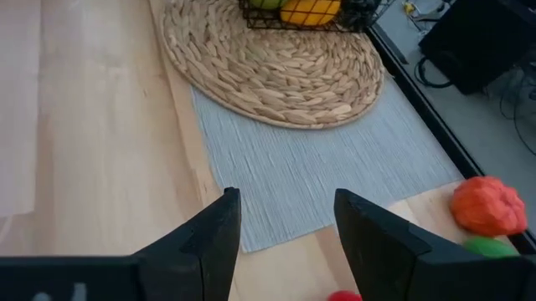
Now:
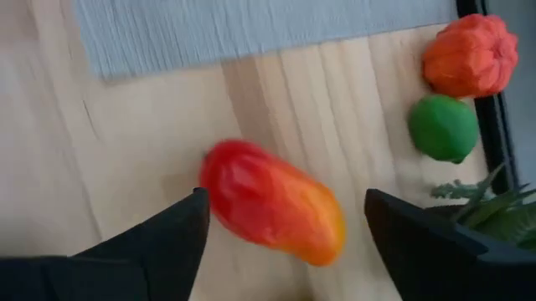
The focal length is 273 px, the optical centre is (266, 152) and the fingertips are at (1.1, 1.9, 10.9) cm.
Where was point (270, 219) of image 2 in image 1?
out of view
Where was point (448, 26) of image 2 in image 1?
[460, 185]
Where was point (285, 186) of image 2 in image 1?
out of view
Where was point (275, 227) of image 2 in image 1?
out of view
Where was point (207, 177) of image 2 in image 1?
out of view
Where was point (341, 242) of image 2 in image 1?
out of view
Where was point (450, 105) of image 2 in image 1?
[490, 244]
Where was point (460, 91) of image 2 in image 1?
[492, 232]
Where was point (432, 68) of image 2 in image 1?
[462, 217]
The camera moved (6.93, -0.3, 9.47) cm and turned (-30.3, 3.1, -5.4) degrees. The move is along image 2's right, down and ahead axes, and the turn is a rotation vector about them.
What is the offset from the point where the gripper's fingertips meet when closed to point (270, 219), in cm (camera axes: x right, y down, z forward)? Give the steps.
Match in image 1: out of view, so can't triangulate
Estimated depth ≈ 16.4 cm
Right of the camera = (x - centre x) * depth / focal length = (270 - 266) * 16.4 / 273 = 0.2 cm
Down from the camera = (y - centre y) * depth / focal length = (219 - 152) * 16.4 / 273 = 4.0 cm
Offset = (right, down, depth) - fingertips = (0.2, 4.0, 16.4) - (1.1, 1.9, 10.9) = (-0.9, 2.1, 5.5) cm
Between the fingers? no
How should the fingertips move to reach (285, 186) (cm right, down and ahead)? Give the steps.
Match in image 1: out of view, so can't triangulate
Estimated depth ≈ 17.0 cm
Right of the camera = (x - centre x) * depth / focal length = (285 - 266) * 17.0 / 273 = 1.2 cm
Down from the camera = (y - centre y) * depth / focal length = (186 - 152) * 17.0 / 273 = 2.1 cm
Offset = (right, down, depth) - fingertips = (1.2, 2.1, 17.0) - (1.1, 1.9, 10.9) = (0.1, 0.2, 6.1) cm
Between the fingers? no
